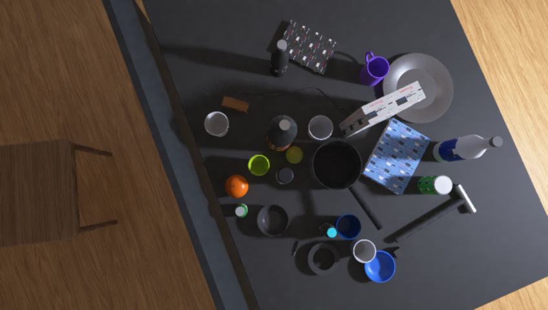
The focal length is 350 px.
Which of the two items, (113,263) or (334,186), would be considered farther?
(113,263)

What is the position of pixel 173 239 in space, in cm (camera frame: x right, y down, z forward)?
(-56.3, 47.2, 198.5)

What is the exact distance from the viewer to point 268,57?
131.5 centimetres

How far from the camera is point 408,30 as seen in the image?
1.352 metres

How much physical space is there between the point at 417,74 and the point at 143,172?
1.504 meters

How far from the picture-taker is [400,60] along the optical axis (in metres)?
1.322

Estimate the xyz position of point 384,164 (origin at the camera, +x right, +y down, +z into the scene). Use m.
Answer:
(0.392, 0.033, 1.262)

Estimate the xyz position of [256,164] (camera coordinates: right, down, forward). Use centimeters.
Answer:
(-6.1, 3.4, 127.1)

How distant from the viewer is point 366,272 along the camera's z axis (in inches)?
48.56

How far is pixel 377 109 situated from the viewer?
1.021 m

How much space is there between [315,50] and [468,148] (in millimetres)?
618

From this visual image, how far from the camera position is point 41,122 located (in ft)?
6.604

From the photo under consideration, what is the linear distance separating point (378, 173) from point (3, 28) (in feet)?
7.361

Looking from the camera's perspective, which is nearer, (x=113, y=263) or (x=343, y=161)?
(x=343, y=161)

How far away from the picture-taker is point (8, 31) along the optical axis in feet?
6.738

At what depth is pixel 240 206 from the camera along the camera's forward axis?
118.2cm

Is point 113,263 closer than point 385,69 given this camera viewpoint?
No

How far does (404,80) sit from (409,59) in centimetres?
8.1

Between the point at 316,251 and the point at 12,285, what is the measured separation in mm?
1742

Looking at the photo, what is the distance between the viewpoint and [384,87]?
1307 millimetres

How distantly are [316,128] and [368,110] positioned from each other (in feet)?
0.983
